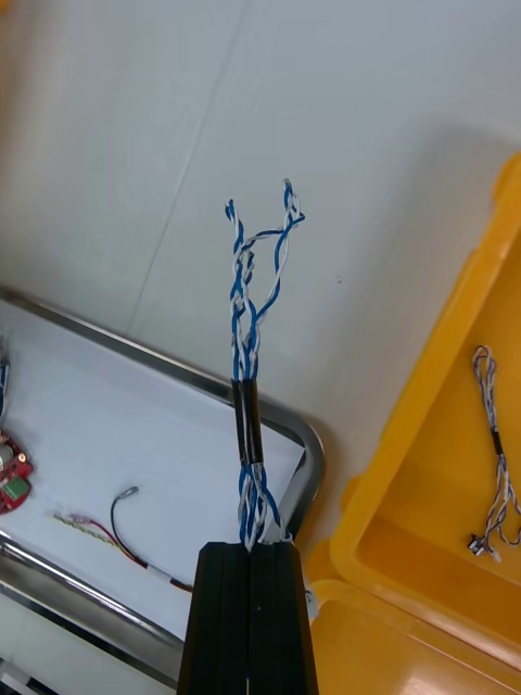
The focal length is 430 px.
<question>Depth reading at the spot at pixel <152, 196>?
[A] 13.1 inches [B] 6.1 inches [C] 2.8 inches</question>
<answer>A</answer>
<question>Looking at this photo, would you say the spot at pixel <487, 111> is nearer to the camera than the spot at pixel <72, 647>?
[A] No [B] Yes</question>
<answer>B</answer>
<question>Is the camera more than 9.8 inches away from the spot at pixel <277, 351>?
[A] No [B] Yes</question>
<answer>B</answer>
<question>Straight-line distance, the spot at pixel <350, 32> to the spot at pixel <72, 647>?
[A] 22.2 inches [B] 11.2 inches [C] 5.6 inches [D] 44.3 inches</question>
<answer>A</answer>
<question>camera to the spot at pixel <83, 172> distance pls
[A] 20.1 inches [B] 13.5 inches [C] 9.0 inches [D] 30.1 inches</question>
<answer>B</answer>
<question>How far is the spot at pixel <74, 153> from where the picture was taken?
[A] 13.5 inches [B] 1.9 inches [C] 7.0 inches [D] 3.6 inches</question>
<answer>A</answer>
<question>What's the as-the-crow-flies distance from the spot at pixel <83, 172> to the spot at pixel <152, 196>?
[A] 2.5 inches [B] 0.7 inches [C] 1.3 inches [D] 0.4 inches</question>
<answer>A</answer>
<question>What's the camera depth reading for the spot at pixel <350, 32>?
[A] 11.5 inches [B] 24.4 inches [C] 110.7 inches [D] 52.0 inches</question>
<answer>A</answer>
